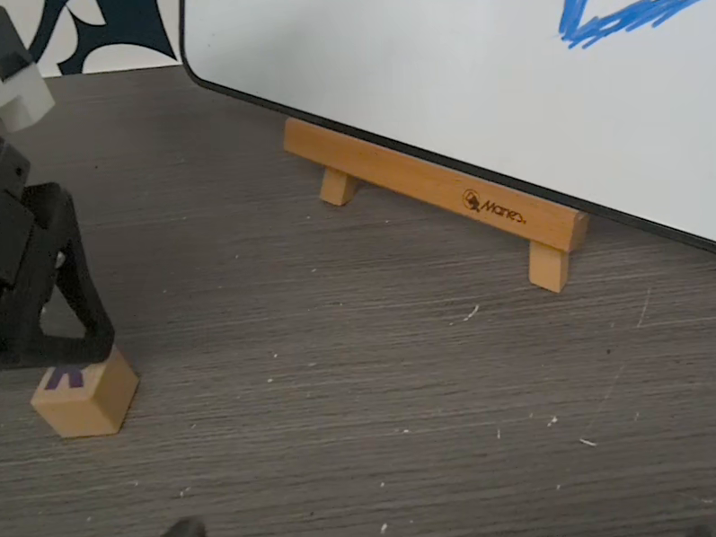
Q: What's the depth of pixel (619, 133) in this frame (mm)? Roughly is fine. Digits only.
A: 268
Q: Distance of pixel (346, 237) relative to pixel (619, 133) (mm)? Roughly is fine. Digits only.
A: 184
Q: Given pixel (346, 237) and pixel (681, 173), return the one farther from the camera.
A: pixel (346, 237)
Q: How far is pixel (481, 386) to pixel (229, 443) (mm)? Roughly is fine. Digits only.
A: 123
